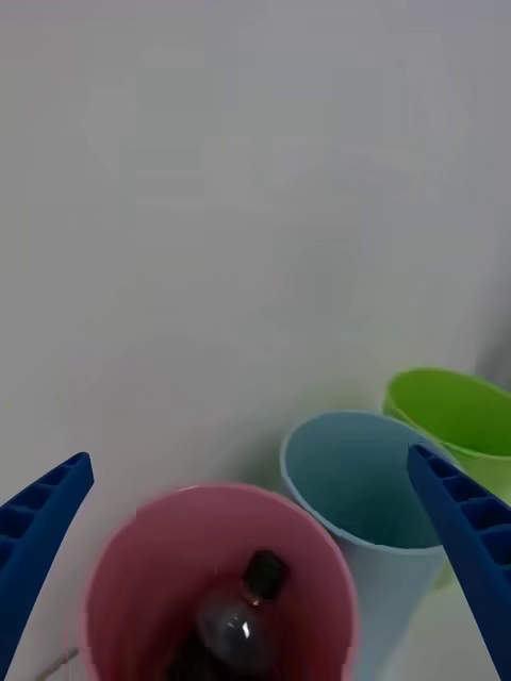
Q: Depth estimate for the pink bin near (x=138, y=576), please.
A: 30.7 cm
Q: Looking at this photo, what's the depth of the PET bottle near (x=241, y=623)?
A: 31.4 cm
Q: How much depth separates the spot at (x=55, y=584) from the spot at (x=311, y=484)?
A: 9.3 cm
Q: depth of the spot at (x=196, y=199)
A: 31.3 cm
Q: distance camera the spot at (x=488, y=394)
A: 51.8 cm
